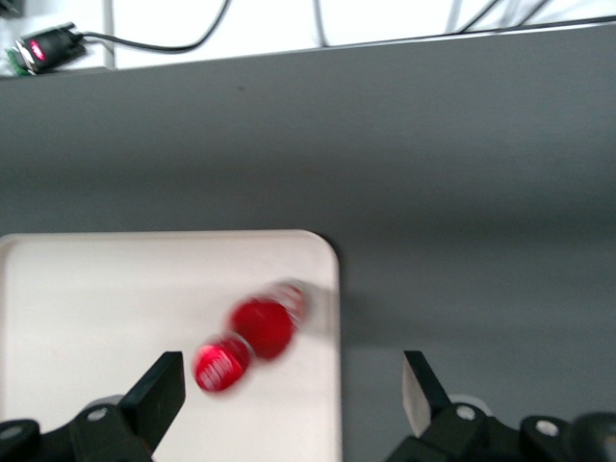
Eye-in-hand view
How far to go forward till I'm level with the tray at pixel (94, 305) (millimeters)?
~229 millimeters.

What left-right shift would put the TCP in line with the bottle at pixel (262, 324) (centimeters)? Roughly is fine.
2 centimeters left.

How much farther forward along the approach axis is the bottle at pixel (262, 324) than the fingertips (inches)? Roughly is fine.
~3 inches.

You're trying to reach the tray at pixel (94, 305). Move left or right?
Left.

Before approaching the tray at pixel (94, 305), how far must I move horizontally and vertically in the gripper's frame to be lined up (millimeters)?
222 millimeters left, then 55 millimeters down.

